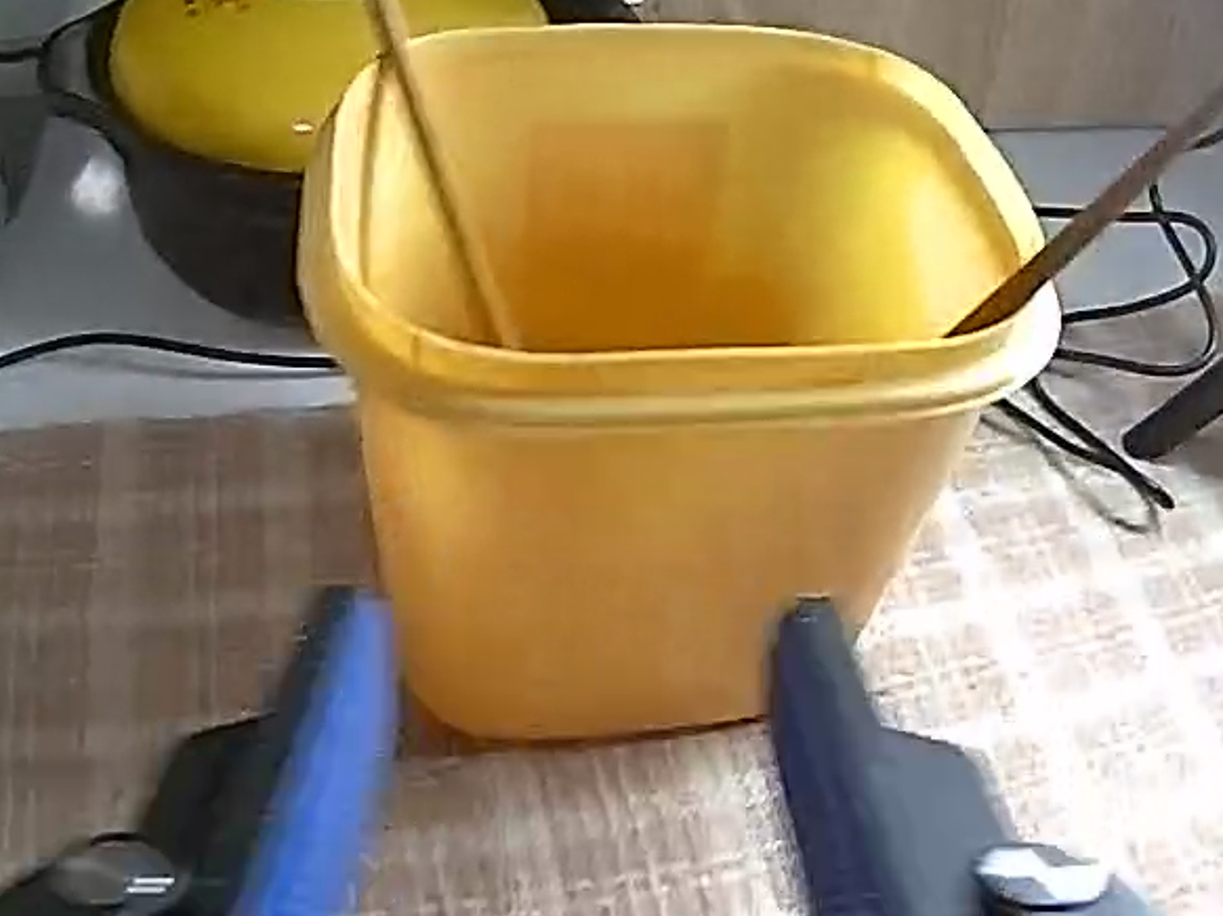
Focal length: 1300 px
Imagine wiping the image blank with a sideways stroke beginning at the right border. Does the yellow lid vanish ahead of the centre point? no
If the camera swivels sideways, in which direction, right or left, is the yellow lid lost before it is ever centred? right
